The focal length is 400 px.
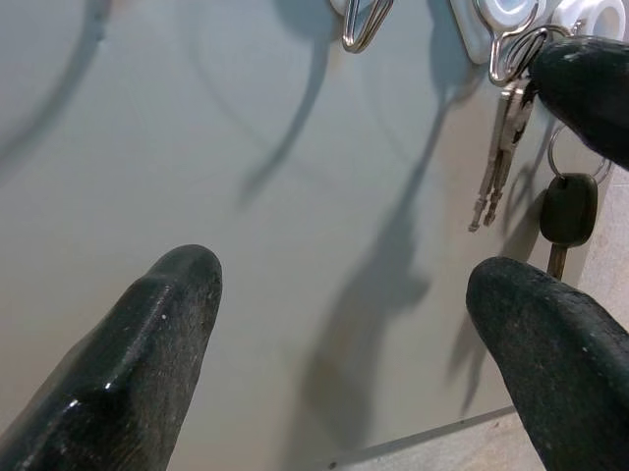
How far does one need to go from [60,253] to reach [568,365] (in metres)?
0.115

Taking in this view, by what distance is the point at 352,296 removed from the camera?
5.91 inches

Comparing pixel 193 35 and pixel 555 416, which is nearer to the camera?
pixel 555 416

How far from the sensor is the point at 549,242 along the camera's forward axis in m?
0.199

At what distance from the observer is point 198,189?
4.49 inches

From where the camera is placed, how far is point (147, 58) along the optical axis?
100 millimetres

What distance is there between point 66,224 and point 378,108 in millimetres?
99

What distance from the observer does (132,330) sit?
63 millimetres

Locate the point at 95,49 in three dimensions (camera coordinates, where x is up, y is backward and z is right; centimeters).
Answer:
(4.4, -9.5, -5.4)

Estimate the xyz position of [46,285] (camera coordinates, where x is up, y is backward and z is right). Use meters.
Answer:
(-0.014, -0.102, -0.071)

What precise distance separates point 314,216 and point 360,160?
0.025m

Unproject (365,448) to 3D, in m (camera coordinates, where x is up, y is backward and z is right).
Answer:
(-0.097, -0.178, 0.020)

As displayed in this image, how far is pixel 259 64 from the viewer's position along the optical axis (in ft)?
0.371

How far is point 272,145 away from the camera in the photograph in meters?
0.121

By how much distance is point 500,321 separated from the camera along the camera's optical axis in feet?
0.286

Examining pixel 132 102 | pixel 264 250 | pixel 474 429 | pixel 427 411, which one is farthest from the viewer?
pixel 474 429

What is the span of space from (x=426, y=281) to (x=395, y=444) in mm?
83

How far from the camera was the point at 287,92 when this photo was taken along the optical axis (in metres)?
0.119

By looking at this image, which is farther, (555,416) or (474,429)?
(474,429)

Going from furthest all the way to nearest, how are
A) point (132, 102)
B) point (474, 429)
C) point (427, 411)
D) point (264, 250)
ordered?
point (474, 429) > point (427, 411) > point (264, 250) > point (132, 102)

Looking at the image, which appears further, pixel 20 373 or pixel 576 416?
pixel 20 373

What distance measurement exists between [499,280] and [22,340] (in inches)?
4.68
